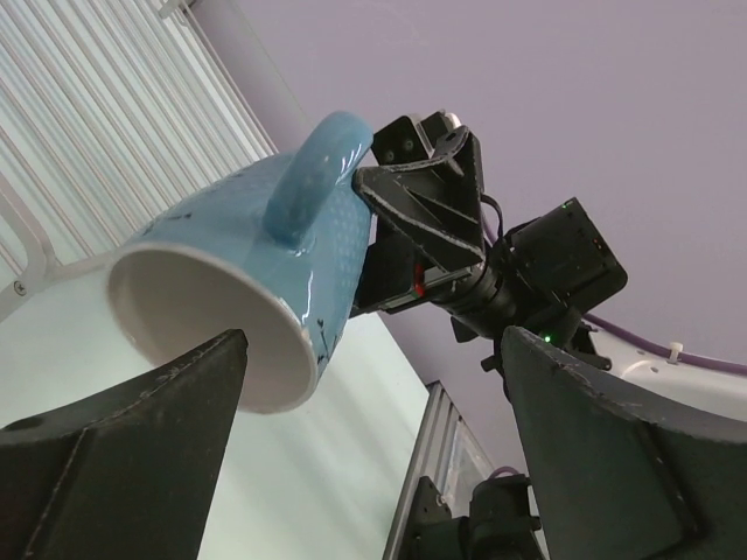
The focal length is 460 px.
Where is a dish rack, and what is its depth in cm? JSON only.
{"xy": [125, 116], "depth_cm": 43.9}
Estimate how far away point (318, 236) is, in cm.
16.0
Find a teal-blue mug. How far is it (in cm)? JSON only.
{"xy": [258, 256], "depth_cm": 13.9}
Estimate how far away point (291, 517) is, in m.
0.39
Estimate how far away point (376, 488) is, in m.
0.51
